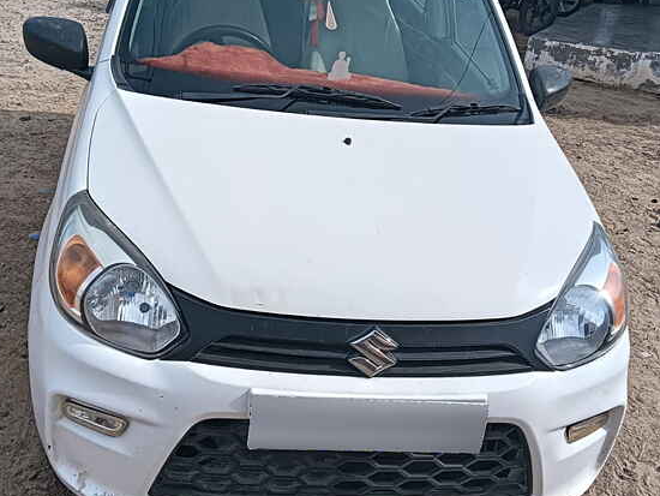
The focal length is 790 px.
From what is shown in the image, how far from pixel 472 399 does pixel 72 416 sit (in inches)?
37.6

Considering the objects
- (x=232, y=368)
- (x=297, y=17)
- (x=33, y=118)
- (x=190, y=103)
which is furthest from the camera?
(x=33, y=118)

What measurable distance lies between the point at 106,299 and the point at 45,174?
296 centimetres

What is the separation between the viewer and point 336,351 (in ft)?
6.06

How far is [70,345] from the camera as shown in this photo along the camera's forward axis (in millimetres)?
1864

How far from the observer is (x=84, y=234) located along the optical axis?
77.8 inches

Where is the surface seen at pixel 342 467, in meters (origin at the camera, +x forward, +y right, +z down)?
(1.94, 0.03, 0.54)

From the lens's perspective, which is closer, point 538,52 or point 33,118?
point 33,118

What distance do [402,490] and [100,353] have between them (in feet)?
2.65

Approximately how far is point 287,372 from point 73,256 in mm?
620

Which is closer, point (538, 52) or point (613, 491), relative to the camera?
point (613, 491)

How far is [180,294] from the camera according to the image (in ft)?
6.08

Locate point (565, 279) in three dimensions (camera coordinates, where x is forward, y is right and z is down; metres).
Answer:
(2.06, 0.61, 0.08)

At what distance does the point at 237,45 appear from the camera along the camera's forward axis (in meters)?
2.84

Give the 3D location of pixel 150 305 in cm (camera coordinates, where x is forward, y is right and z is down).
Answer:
(186, -42, 14)

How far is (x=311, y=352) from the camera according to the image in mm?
1843

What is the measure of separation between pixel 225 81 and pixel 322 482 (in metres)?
1.38

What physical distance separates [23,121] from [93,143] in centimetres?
354

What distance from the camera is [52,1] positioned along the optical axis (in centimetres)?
1002

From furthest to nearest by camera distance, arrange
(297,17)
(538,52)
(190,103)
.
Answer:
(538,52) → (297,17) → (190,103)

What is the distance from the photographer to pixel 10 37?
781 cm

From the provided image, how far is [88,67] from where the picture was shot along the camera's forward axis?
3097 mm

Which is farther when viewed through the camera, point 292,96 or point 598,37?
point 598,37
